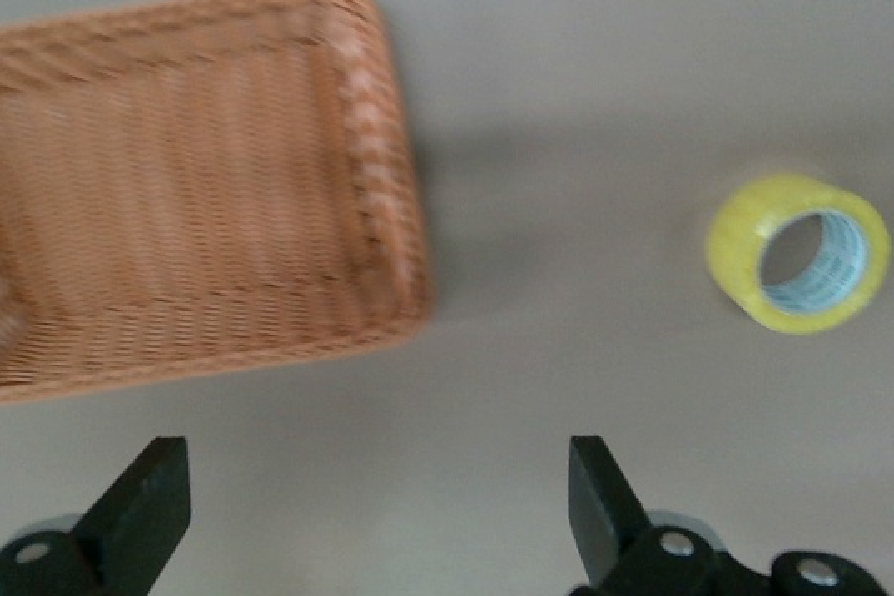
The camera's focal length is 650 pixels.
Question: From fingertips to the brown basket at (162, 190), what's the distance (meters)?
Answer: 0.357 meters

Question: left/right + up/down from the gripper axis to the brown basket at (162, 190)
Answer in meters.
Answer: left: 0.178 meters, up: 0.047 meters

